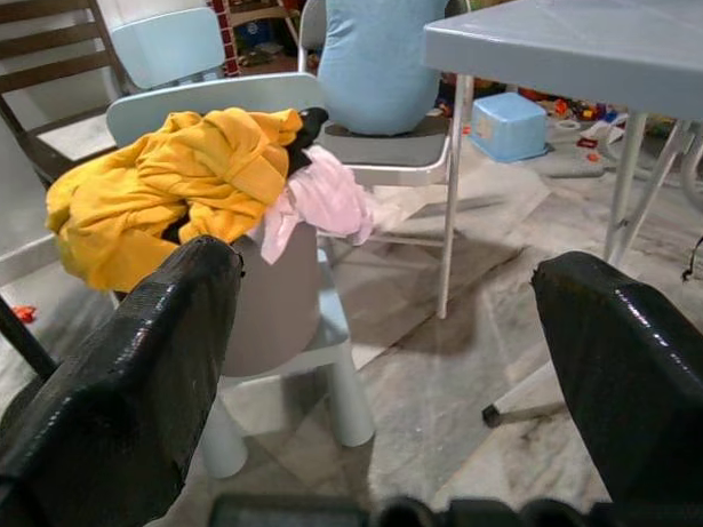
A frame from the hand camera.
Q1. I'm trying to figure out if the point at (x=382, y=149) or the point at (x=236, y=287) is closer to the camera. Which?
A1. point at (x=236, y=287)

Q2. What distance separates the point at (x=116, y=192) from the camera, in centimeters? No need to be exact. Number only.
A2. 51

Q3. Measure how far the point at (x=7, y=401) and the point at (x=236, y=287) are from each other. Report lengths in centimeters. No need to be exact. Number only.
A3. 130

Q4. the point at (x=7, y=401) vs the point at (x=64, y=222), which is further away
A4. point at (x=7, y=401)

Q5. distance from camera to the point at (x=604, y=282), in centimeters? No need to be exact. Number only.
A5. 8

